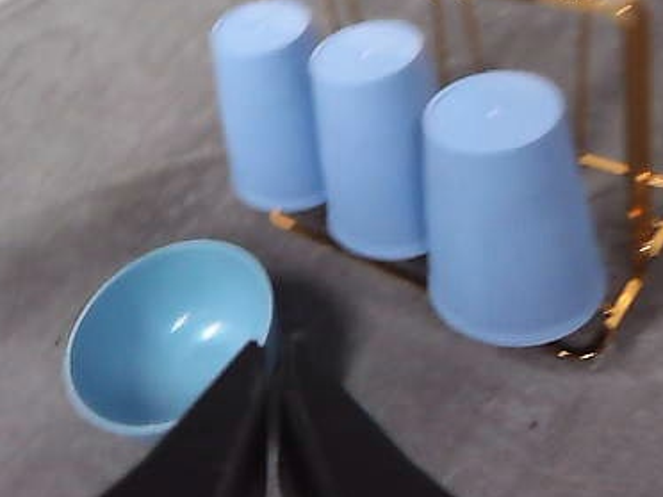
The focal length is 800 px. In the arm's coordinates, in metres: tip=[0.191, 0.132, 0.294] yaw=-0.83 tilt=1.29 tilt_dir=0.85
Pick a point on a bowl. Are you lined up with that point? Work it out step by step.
Bowl: at (171, 334)
Spot straight below the gripper: below the picture
Offset right in the picture ≈ -0.149 m
Offset up in the picture ≈ 0.240 m
Picture right, in the arm's axes = (cos(yaw), sin(yaw)) = (cos(-0.83), sin(-0.83)) = (0.675, -0.738)
Picture up, in the arm's axes = (-sin(yaw), cos(yaw)) = (0.738, 0.675)
Move = offset right · picture right + offset up · picture up = -0.149 · (0.675, -0.738) + 0.240 · (0.738, 0.675) = (0.077, 0.272) m
Target = tip + move = (0.191, 0.132) + (0.077, 0.272) = (0.268, 0.404) m
Distance to move = √(0.077² + 0.272²) = 0.283 m
Lined up (within 0.02 m)? 0.283 ≥ 0.02, so no
